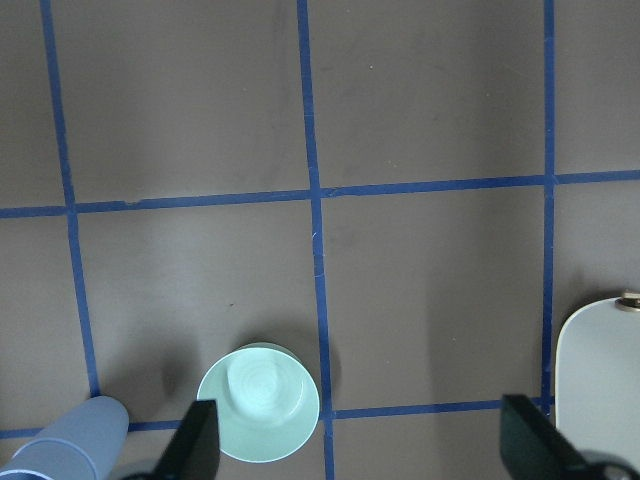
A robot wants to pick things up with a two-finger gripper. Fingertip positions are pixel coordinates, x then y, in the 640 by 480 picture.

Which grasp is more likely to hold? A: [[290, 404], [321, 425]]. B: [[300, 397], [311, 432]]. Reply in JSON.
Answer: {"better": "A", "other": "slips"}

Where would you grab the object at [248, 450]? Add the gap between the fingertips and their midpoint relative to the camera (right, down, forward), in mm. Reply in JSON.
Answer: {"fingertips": [[275, 412], [311, 448]], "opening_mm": 55, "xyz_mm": [-30, 199, 487]}

